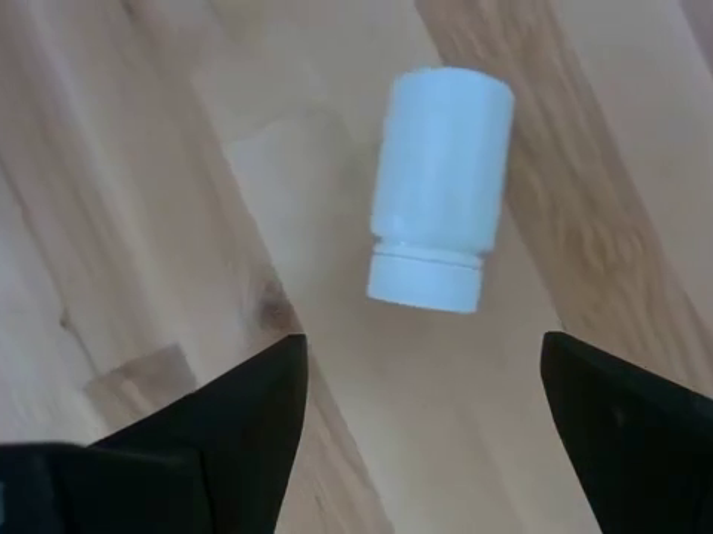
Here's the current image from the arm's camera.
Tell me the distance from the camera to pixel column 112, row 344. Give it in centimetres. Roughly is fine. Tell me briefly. Estimated at 18cm.
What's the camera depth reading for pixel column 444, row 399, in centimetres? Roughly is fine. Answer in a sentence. The camera is 17cm from pixel column 444, row 399.
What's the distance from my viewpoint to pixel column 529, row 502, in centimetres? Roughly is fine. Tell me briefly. 17cm, roughly.
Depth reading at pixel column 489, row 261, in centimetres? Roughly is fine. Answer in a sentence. The depth is 17cm.
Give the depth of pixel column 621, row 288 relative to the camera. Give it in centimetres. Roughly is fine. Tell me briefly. Around 17cm.
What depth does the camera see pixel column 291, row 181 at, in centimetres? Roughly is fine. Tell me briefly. 18cm.
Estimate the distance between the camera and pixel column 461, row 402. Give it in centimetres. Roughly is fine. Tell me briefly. Approximately 17cm.
